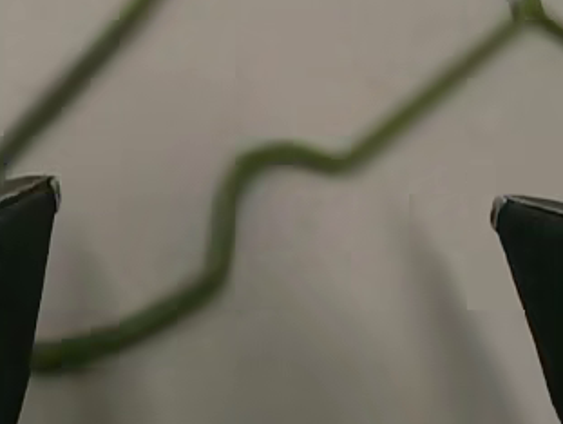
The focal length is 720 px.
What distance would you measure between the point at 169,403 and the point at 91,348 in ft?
0.052

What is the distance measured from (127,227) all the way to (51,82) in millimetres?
32

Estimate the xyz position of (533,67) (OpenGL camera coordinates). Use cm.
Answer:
(6.1, 3.5, -17.4)

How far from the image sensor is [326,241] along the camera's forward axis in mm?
141

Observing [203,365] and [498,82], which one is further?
[498,82]

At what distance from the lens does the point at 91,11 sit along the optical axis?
13.9cm

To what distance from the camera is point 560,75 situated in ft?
0.578

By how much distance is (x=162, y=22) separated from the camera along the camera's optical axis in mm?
143

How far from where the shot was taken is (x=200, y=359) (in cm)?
12.5

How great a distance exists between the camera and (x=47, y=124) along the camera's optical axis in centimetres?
12.9

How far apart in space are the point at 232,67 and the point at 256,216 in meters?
0.032

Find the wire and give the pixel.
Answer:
(272, 156)

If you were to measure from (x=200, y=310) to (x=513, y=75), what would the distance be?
96 mm

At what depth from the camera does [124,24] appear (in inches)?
5.53

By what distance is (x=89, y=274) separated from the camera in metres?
0.123

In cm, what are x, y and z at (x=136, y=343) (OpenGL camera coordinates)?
(-2.5, -2.2, -12.2)
